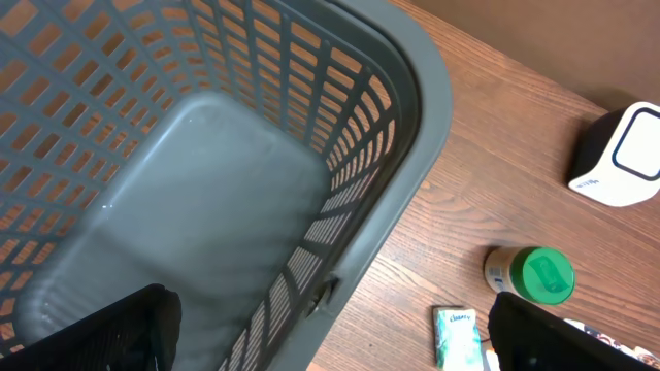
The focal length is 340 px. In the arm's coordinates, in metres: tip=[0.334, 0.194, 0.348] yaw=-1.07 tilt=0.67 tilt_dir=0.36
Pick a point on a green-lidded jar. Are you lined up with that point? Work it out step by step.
Green-lidded jar: pixel (526, 271)
Going straight down, the gripper lands at: (311, 282)
Error right in the picture ≈ 0.259 m
Error up in the picture ≈ -0.002 m
Picture right, in the arm's axes = (cos(yaw), sin(yaw)) = (cos(-1.07), sin(-1.07)) = (0.480, -0.877)
Picture up, in the arm's axes = (-sin(yaw), cos(yaw)) = (0.877, 0.480)
Move = error right × picture right + error up × picture up = 0.259 × (0.480, -0.877) + (-0.002) × (0.877, 0.480) = (0.123, -0.228) m
Target = tip + move = (0.334, 0.194) + (0.123, -0.228) = (0.457, -0.034) m
Length of the move = √(0.123² + (-0.228)²) = 0.259 m
Lined up (within 0.02 m)? 0.259 ≥ 0.02, so no
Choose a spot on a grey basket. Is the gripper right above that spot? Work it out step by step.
Grey basket: pixel (225, 125)
Going straight down, the gripper lands at: (311, 282)
Error right in the picture ≈ -0.102 m
Error up in the picture ≈ 0.179 m
Picture right, in the arm's axes = (cos(yaw), sin(yaw)) = (cos(-1.07), sin(-1.07)) = (0.480, -0.877)
Picture up, in the arm's axes = (-sin(yaw), cos(yaw)) = (0.877, 0.480)
Move = error right × picture right + error up × picture up = -0.102 × (0.480, -0.877) + 0.179 × (0.877, 0.480) = (0.108, 0.175) m
Target = tip + move = (0.334, 0.194) + (0.108, 0.175) = (0.442, 0.369) m
Length of the move = √(0.108² + 0.175²) = 0.206 m
Lined up (within 0.02 m)? 0.206 ≥ 0.02, so no
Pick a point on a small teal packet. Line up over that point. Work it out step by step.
Small teal packet: pixel (455, 321)
Going straight down, the gripper lands at: (311, 282)
Error right in the picture ≈ 0.198 m
Error up in the picture ≈ -0.066 m
Picture right, in the arm's axes = (cos(yaw), sin(yaw)) = (cos(-1.07), sin(-1.07)) = (0.480, -0.877)
Picture up, in the arm's axes = (-sin(yaw), cos(yaw)) = (0.877, 0.480)
Move = error right × picture right + error up × picture up = 0.198 × (0.480, -0.877) + (-0.066) × (0.877, 0.480) = (0.037, -0.205) m
Target = tip + move = (0.334, 0.194) + (0.037, -0.205) = (0.371, -0.011) m
Length of the move = √(0.037² + (-0.205)²) = 0.208 m
Lined up to begin with (within 0.02 m)? 0.208 ≥ 0.02, so no
